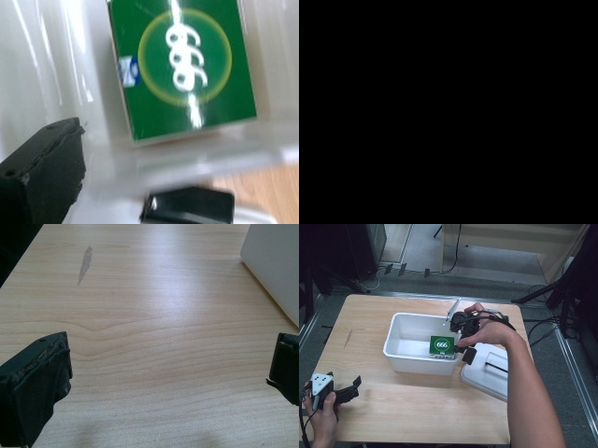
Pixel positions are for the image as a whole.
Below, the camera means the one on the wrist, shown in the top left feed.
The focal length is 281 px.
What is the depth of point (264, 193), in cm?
25.1
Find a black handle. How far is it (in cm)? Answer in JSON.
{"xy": [187, 210], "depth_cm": 20.7}
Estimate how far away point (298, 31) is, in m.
0.26
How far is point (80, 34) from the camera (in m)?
0.23
